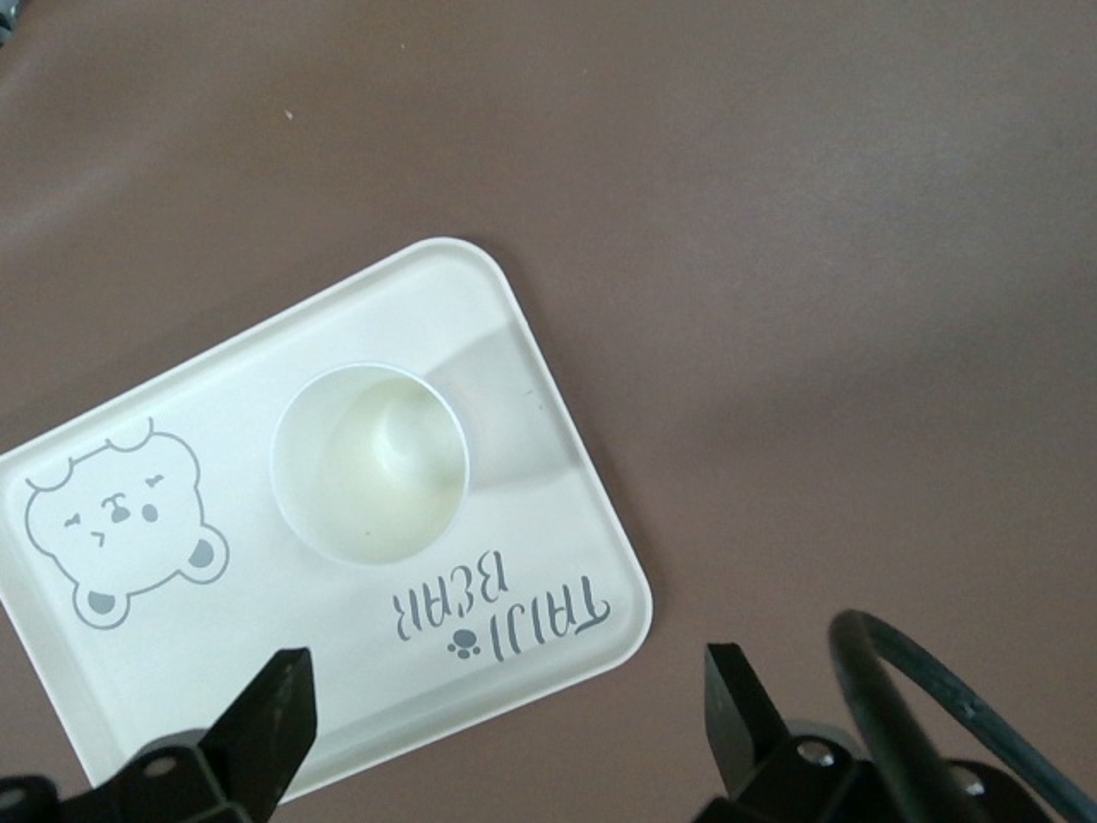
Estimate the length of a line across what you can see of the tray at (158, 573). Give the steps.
True size: about 22.5 cm
Edge pixels: (211, 349), (400, 752)
Size in pixels = sqrt((400 - 211)^2 + (752 - 349)^2) = 445 px
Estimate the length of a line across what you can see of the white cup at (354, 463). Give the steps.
True size: about 9.1 cm
Edge pixels: (271, 463), (468, 463)
Size in pixels = 468 - 271 = 197 px
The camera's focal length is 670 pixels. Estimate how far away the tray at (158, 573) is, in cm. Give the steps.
Distance = focal length * true size / size in pixels = 670 * 22.5 / 445 = 33.9 cm
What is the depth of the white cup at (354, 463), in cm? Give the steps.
Distance = focal length * true size / size in pixels = 670 * 9.1 / 197 = 30.9 cm
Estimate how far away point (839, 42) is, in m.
0.300
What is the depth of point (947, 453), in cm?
30.6
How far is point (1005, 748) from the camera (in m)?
0.168
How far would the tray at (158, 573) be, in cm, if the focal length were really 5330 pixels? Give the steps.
Distance = focal length * true size / size in pixels = 5330 * 22.5 / 445 = 269.5 cm
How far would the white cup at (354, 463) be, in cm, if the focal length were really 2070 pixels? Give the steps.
Distance = focal length * true size / size in pixels = 2070 * 9.1 / 197 = 95.6 cm
